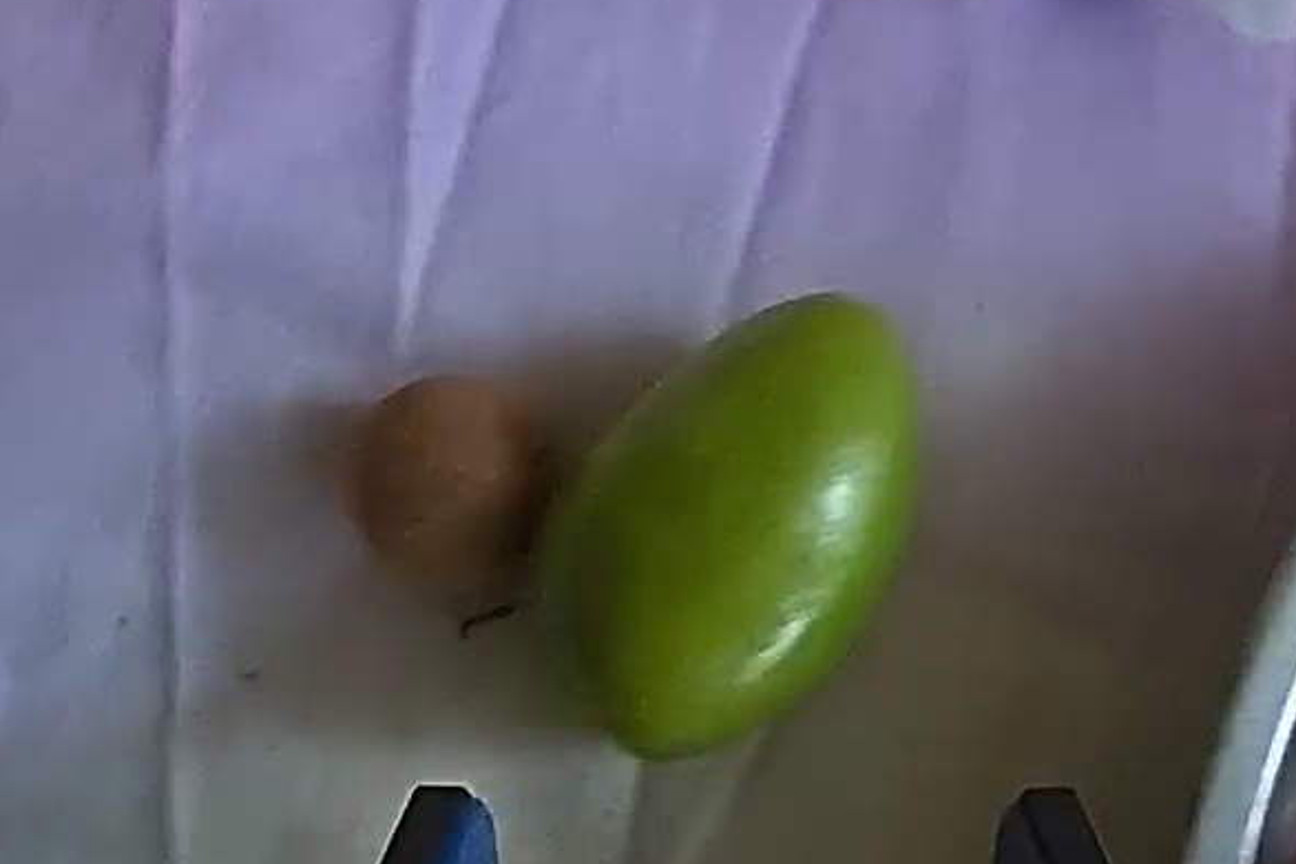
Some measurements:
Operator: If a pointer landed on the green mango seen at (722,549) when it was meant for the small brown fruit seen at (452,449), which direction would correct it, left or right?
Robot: left
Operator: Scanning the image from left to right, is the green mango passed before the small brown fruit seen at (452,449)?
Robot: no
